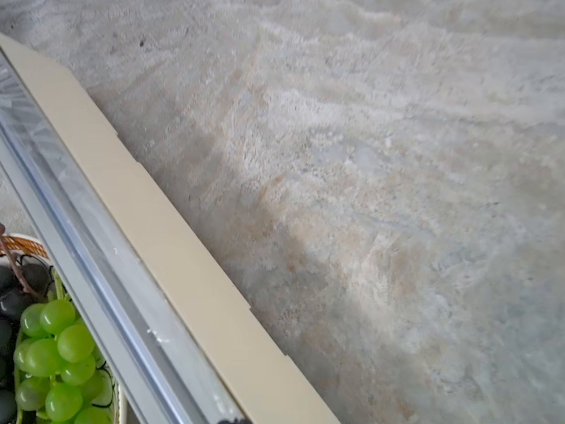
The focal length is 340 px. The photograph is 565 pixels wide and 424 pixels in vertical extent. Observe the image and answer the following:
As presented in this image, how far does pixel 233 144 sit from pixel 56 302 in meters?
0.14

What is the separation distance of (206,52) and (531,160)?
0.22m

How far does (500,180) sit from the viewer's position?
20.6 cm

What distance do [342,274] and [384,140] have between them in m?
0.08

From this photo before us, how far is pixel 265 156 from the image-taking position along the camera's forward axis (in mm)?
228

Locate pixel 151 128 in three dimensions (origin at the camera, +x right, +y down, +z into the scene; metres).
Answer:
(-0.099, -0.058, 0.247)

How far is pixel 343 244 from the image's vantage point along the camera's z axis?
0.21m

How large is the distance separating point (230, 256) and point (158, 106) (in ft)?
0.40

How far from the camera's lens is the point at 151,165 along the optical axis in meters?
0.24

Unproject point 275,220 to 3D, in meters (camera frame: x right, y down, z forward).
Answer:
(-0.006, 0.006, 0.216)

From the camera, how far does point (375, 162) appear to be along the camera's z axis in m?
0.22

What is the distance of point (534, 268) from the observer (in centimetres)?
19.1

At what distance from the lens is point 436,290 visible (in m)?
0.19

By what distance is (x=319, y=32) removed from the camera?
0.808ft

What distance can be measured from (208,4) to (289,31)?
7.1cm

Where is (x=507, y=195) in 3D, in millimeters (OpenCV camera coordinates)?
(121, -7, 203)

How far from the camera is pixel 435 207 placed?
20.6cm

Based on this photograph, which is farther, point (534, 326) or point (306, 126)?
point (306, 126)

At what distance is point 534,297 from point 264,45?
0.22 meters

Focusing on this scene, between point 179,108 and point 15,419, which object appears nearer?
point 15,419

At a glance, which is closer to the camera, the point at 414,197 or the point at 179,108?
the point at 414,197
